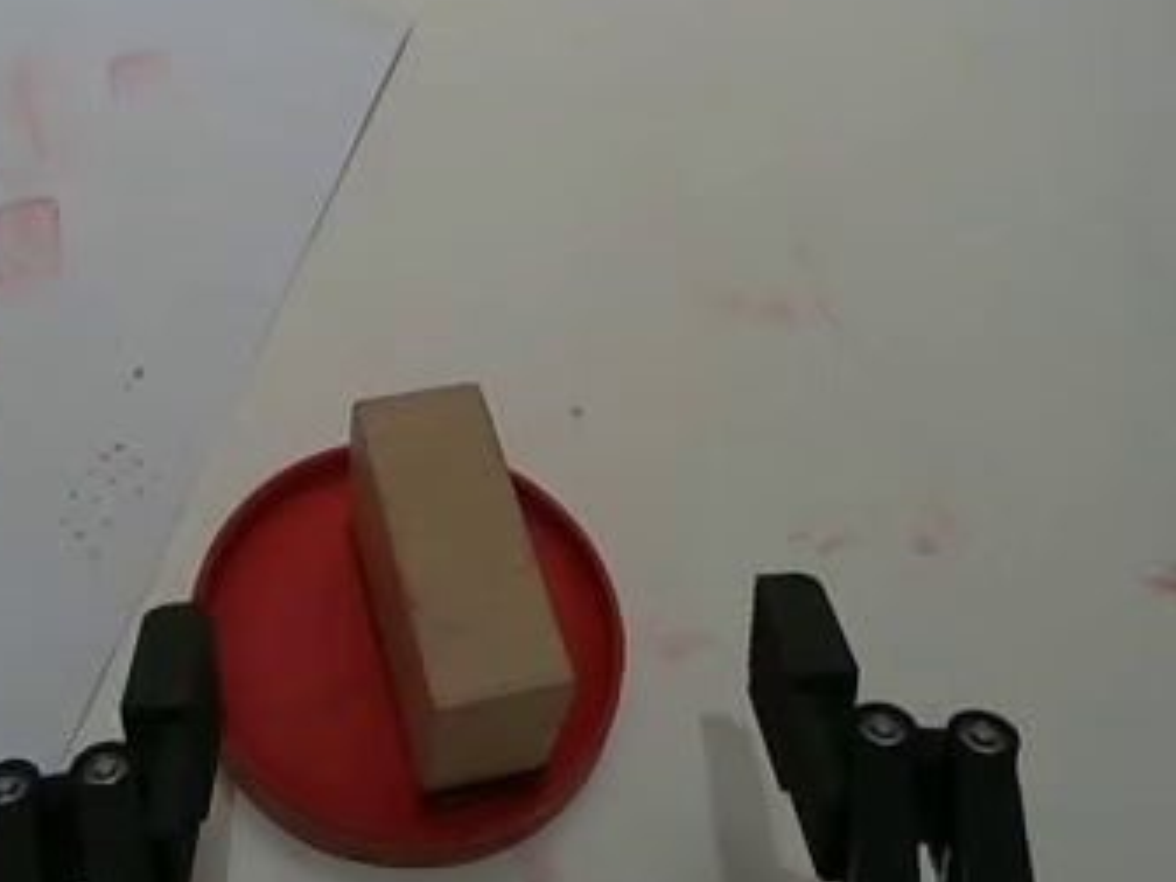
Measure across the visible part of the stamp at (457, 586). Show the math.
Real size ≈ 5.6 cm
Edge pixels: (405, 392), (509, 774)
Size in the image = √((509 - 405)² + (774 - 392)²) = 396 px
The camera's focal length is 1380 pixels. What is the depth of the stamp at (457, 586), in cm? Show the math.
Distance = focal length × real size / size in the image = 1380 × 5.6 / 396 = 19.5 cm
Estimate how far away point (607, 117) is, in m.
0.29
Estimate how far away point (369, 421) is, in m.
0.20
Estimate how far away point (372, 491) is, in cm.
19.8
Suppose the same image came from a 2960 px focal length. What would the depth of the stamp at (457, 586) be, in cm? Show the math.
Distance = focal length × real size / size in the image = 2960 × 5.6 / 396 = 41.9 cm
